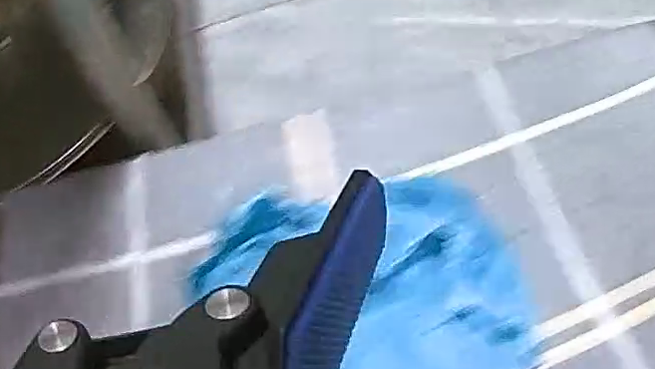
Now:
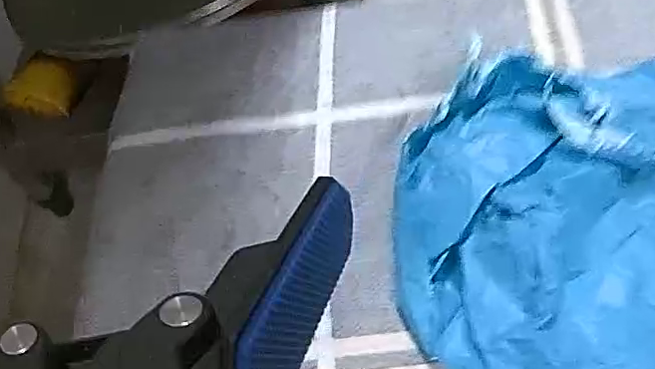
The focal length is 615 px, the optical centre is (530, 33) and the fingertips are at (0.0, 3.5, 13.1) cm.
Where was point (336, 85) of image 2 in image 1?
[147, 229]
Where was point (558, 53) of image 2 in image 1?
[313, 182]
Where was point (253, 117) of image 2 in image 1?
[88, 263]
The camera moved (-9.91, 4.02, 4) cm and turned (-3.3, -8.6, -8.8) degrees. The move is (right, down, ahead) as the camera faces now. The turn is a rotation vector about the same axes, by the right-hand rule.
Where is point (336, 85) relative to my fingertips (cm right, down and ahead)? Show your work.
Same point in image 1: (147, 229)
Lens distortion: too large to triangulate
Depth ≈ 30.4 cm
Right of the camera ≈ -9.9 cm
Down from the camera ≈ 2.7 cm
From the fingertips = (right, down, depth) − fingertips = (-9.9, 2.7, 30.4) − (0.0, 3.5, 13.1) = (-9.9, -0.8, 17.3) cm
Is that point where the fingertips would close? no
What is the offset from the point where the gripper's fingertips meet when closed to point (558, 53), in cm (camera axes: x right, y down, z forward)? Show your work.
Same point in image 1: (313, 182)
Lens distortion: too large to triangulate
Depth ≈ 32.3 cm
Right of the camera = (x − centre x) × depth ÷ focal length = (558 − 530) × 32.3 ÷ 615 = 1.5 cm
Down from the camera = (y − centre y) × depth ÷ focal length = (53 − 33) × 32.3 ÷ 615 = 1.1 cm
From the fingertips = (right, down, depth) − fingertips = (1.5, 1.1, 32.3) − (0.0, 3.5, 13.1) = (1.5, -2.4, 19.2) cm
Is that point where the fingertips would close? no
